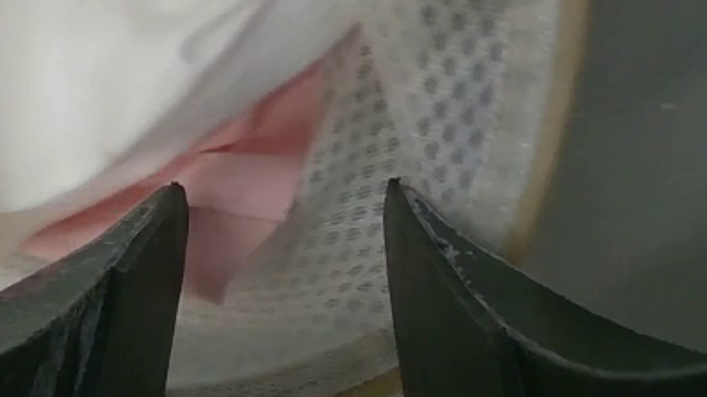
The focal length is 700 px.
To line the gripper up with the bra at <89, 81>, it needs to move 5.3cm left.
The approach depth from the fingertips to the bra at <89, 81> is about 4.4cm.
